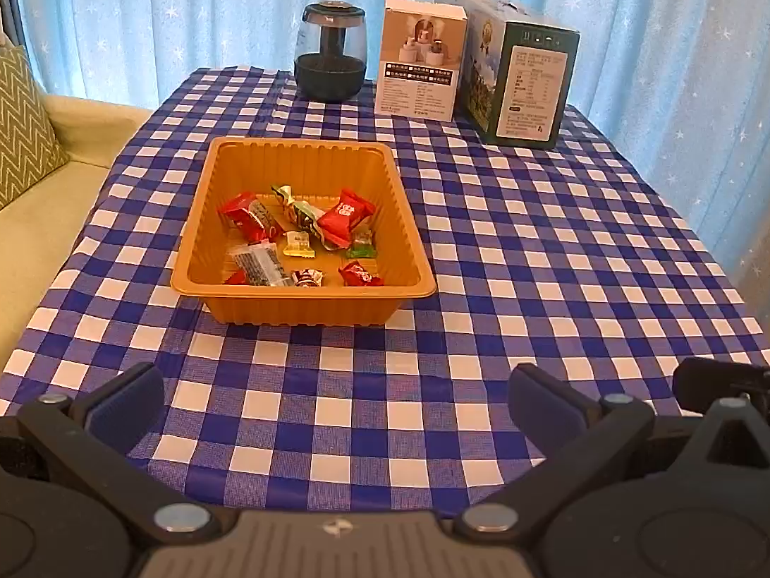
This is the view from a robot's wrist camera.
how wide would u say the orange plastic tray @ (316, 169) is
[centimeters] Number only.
21.7
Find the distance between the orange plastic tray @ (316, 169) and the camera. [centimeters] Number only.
62.9
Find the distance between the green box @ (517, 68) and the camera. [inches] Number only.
28.8
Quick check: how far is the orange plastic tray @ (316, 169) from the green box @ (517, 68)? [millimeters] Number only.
356
